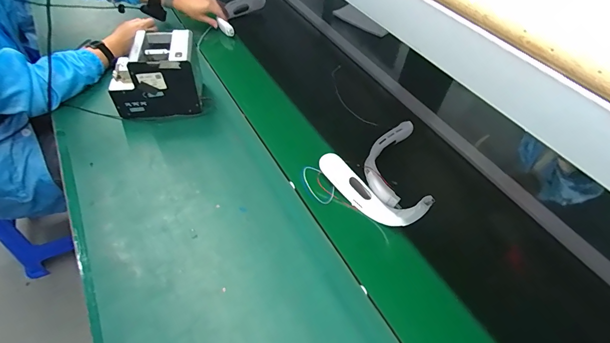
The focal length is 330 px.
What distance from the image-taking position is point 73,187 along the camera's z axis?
645 millimetres

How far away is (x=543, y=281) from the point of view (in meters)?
1.197

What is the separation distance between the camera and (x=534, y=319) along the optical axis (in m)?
1.187

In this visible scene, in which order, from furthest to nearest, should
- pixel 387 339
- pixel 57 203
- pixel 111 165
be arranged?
pixel 57 203 → pixel 111 165 → pixel 387 339

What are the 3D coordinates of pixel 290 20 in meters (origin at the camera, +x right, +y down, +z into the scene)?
(-0.054, -0.548, 1.200)

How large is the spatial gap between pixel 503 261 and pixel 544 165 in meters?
0.610

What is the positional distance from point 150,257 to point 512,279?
1.307m

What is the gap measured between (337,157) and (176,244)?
34.5 cm

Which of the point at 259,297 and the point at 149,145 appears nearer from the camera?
the point at 259,297

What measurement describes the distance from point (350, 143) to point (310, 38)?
0.452m

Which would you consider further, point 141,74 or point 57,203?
point 57,203

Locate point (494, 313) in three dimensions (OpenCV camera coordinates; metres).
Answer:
(0.741, 0.557, 1.293)

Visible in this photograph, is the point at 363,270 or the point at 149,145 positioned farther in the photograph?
the point at 149,145

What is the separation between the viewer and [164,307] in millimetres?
510

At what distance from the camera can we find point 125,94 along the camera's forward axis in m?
0.715

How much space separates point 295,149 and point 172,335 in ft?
2.612

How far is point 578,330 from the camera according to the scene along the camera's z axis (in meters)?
1.077

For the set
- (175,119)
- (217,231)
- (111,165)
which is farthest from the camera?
(175,119)

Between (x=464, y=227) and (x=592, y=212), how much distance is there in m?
0.618

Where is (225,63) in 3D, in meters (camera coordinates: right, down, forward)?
(-0.257, -0.348, 1.063)

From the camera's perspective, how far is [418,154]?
142.6 centimetres

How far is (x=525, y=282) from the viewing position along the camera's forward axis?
4.071 feet

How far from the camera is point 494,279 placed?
131.6 cm
